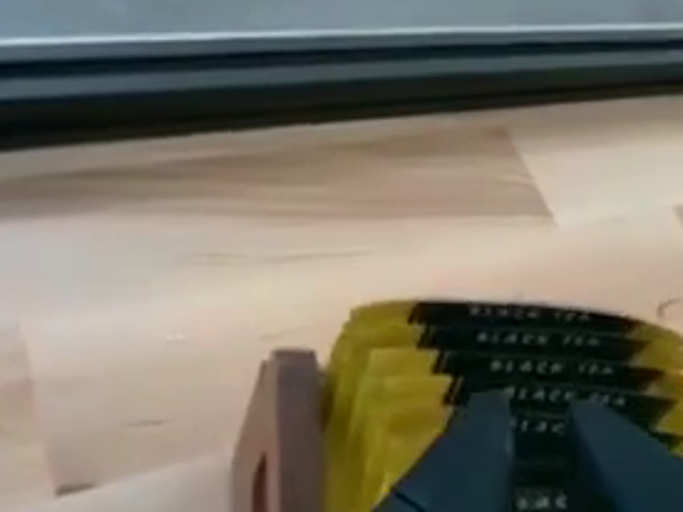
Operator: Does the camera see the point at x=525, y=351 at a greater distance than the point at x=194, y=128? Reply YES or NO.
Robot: NO.
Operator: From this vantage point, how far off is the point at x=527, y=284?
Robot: Approximately 24.9 centimeters.
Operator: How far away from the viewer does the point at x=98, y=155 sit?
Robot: It's roughly 23.9 centimeters from the lens.
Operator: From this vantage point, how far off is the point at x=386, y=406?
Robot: About 12.8 centimeters from the camera.
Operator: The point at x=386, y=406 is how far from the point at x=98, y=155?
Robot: roughly 14.2 centimeters
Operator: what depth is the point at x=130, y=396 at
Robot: About 20.1 centimeters from the camera.
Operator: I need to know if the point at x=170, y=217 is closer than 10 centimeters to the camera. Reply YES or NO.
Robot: NO.
